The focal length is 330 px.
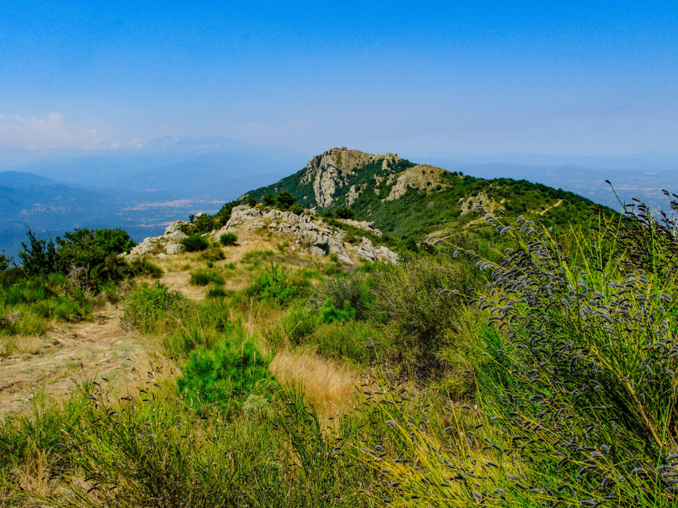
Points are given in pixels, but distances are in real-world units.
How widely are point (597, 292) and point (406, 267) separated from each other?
4436 millimetres

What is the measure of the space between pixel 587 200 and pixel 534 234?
51.5 metres

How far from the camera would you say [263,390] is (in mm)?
3204

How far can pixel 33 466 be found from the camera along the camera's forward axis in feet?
7.46

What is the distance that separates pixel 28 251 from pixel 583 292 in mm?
10787

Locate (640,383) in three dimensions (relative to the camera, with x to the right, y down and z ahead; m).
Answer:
(1.27, 0.54, 1.38)

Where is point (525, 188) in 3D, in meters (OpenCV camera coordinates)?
(27.74, -9.77, 49.03)

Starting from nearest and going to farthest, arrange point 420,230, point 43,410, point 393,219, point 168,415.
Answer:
point 168,415
point 43,410
point 420,230
point 393,219

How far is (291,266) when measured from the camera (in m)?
13.0

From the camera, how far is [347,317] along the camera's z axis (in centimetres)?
613

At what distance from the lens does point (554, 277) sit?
152 cm

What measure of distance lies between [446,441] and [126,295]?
26.6 feet

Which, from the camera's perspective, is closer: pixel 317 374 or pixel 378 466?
pixel 378 466

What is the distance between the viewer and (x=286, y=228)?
18841 mm

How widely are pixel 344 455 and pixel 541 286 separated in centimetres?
145

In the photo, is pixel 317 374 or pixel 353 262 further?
pixel 353 262

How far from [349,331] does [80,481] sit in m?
3.65

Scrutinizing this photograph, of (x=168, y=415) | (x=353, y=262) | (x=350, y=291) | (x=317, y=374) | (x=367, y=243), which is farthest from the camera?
(x=367, y=243)

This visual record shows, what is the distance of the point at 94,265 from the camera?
28.3 ft

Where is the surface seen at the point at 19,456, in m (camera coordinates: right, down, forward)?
(-2.23, 1.42, 2.35)

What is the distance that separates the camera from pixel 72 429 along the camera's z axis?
226 cm

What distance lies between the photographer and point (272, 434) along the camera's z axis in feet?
7.24

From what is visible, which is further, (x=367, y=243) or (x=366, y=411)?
(x=367, y=243)
